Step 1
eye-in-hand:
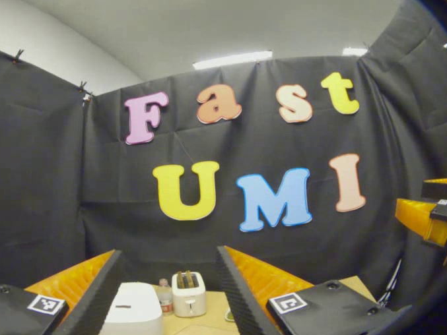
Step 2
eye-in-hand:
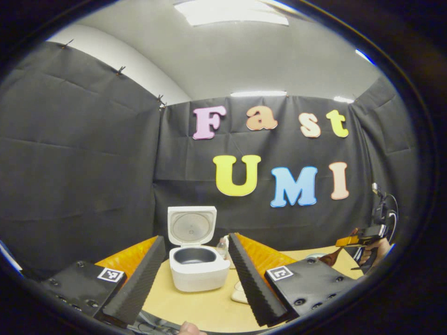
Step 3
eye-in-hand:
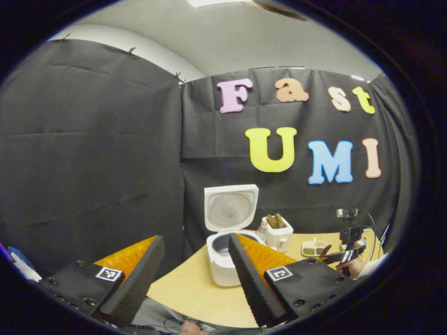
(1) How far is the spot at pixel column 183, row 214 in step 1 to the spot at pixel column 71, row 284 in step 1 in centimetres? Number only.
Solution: 105.2
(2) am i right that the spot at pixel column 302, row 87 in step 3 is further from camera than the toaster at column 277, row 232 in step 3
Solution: Yep.
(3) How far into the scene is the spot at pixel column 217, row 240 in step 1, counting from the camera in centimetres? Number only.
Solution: 107.2
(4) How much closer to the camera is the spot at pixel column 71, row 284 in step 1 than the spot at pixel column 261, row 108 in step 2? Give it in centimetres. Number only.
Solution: 114.9
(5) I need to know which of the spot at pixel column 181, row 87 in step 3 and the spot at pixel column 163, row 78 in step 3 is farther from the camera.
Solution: spot at pixel column 181, row 87 in step 3
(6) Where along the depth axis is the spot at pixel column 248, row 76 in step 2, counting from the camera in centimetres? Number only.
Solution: 251.7
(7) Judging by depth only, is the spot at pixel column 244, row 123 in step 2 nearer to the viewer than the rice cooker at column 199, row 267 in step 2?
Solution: Nope.
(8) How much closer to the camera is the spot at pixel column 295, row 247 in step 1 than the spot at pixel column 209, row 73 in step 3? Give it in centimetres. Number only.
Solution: 207.5
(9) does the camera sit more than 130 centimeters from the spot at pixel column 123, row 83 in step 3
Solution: Nope.
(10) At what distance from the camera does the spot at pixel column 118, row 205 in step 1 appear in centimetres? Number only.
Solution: 116.1
